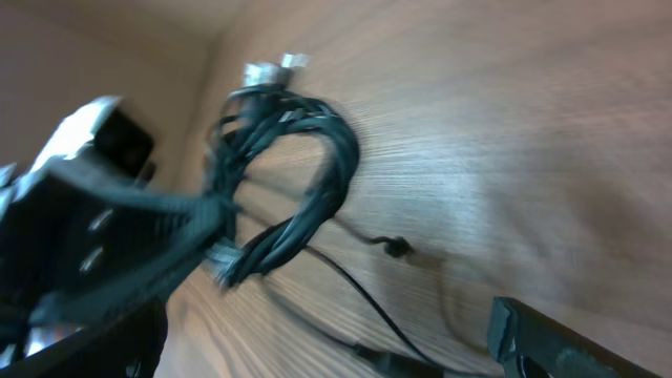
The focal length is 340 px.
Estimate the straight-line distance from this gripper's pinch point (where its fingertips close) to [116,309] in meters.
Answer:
0.117

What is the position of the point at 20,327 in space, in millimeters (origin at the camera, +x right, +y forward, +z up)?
(-135, 146, -60)

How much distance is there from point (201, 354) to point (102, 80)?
642 millimetres

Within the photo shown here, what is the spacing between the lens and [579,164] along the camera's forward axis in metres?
0.167

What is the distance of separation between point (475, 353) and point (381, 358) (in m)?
0.070

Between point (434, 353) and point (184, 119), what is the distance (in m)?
0.836

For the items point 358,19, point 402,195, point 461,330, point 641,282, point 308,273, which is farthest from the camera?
point 358,19

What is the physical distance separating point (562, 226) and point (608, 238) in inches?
0.75

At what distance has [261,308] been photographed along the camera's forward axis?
37.7 centimetres

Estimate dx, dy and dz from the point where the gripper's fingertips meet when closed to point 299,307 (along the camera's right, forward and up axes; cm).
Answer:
(-3.1, 22.6, -7.7)

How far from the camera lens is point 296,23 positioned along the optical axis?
48.1 centimetres

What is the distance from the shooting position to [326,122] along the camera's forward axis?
139 mm

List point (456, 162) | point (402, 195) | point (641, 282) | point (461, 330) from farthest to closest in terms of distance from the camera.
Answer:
point (402, 195) > point (456, 162) > point (461, 330) > point (641, 282)

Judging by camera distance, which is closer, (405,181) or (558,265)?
(558,265)

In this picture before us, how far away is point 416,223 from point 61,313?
0.199 m

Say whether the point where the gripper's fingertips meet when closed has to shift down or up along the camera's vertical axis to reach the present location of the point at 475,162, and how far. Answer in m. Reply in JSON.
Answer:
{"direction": "up", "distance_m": 0.051}

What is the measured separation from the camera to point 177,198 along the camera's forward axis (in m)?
0.167

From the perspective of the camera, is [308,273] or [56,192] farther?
[308,273]

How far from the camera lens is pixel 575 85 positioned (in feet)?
0.579

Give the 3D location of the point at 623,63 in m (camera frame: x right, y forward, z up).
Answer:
(0.140, 0.162, 0.060)

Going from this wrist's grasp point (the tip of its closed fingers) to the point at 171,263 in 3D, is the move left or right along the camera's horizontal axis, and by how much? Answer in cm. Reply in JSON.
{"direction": "left", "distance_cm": 7.4}

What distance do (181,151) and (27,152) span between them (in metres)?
0.293

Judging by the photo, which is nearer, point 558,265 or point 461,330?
point 558,265

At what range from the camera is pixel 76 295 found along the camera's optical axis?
143 millimetres

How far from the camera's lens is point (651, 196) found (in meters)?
0.143

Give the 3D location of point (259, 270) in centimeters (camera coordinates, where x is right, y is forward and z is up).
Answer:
(-3.0, 14.2, -3.4)

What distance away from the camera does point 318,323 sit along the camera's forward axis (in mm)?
294
